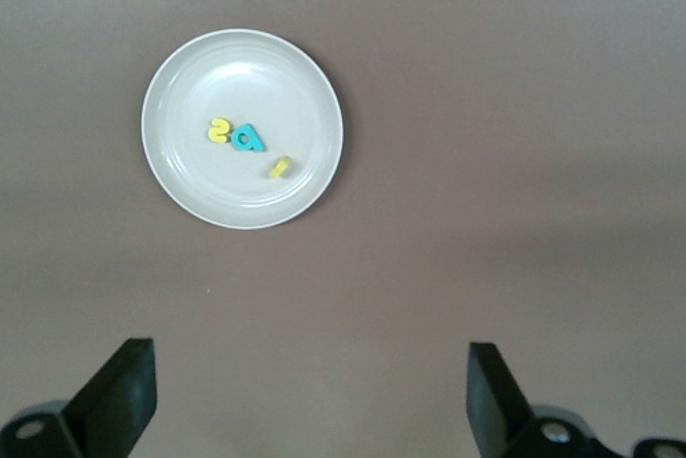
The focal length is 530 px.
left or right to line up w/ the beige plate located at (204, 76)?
left

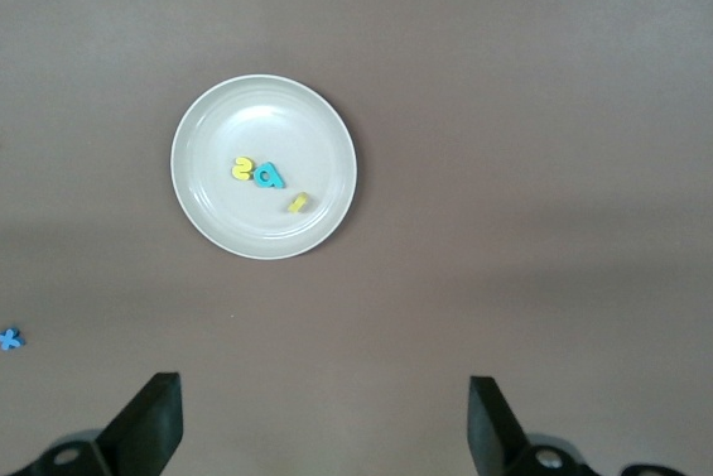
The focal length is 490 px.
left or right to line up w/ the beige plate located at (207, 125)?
left

